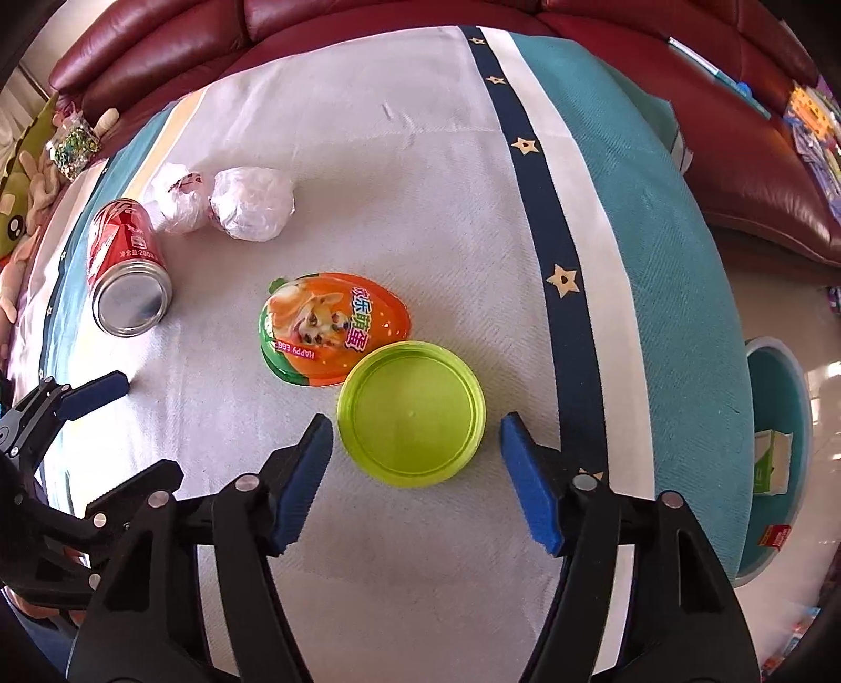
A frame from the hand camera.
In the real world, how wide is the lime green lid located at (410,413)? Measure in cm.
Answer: 5.7 cm
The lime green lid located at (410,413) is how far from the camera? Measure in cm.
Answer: 12.4 cm
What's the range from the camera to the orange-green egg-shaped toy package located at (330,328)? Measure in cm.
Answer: 11.9 cm
